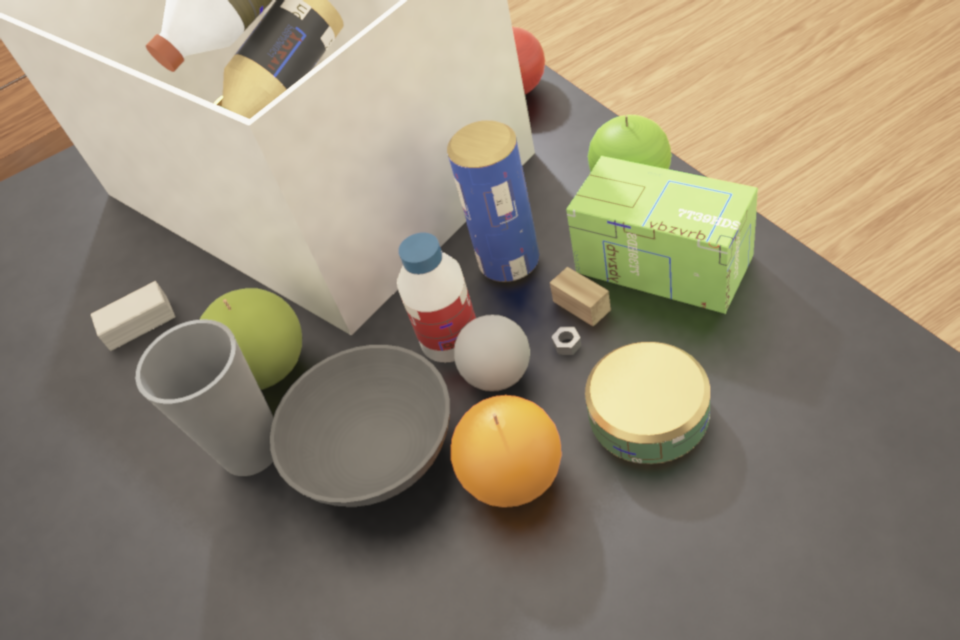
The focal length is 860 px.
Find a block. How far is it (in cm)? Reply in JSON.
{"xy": [580, 296], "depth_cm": 67.0}
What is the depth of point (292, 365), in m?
0.68
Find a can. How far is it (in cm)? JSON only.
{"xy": [648, 402], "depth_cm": 58.2}
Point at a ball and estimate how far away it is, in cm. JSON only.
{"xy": [492, 352], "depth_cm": 61.5}
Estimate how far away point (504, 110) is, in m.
0.76
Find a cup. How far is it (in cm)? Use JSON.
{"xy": [217, 408], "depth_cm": 57.6}
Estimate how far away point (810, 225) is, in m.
1.88
